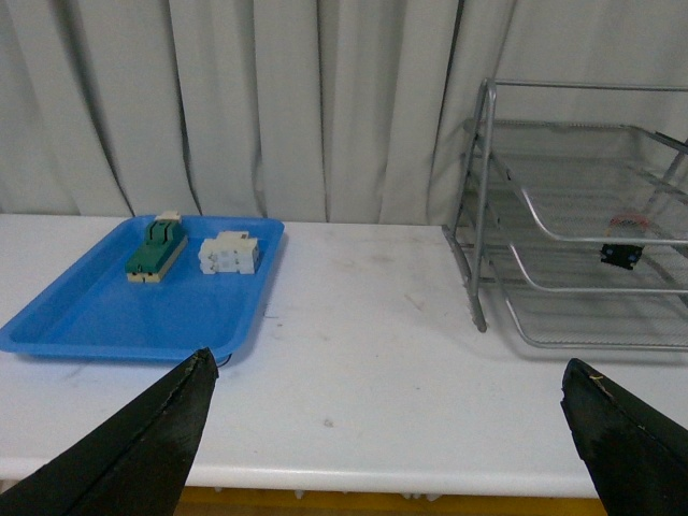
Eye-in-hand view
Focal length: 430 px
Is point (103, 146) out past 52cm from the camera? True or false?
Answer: true
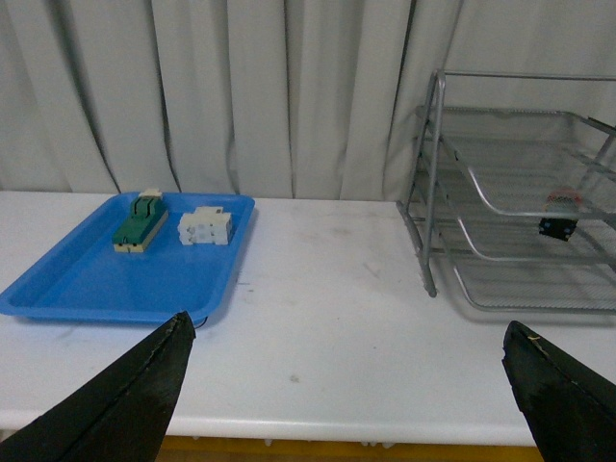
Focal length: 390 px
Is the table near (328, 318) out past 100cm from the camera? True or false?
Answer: false
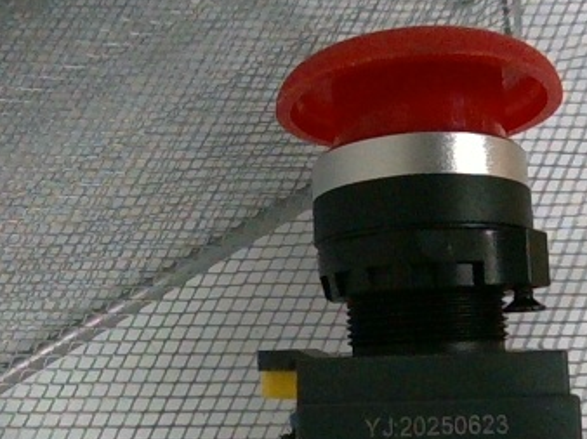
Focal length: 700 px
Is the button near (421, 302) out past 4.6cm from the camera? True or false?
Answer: true
